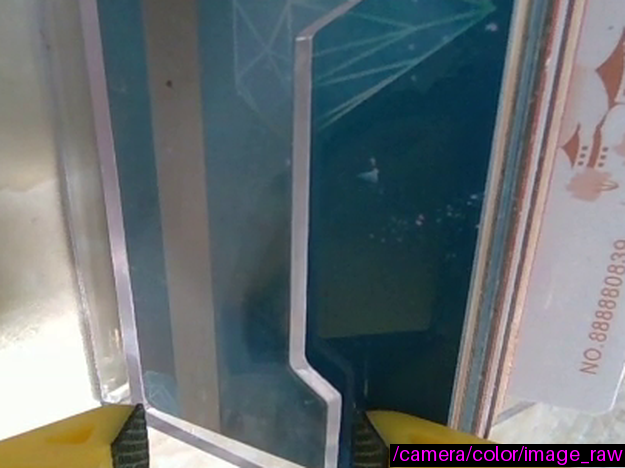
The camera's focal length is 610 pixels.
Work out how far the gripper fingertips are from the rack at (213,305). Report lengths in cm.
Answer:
2.3
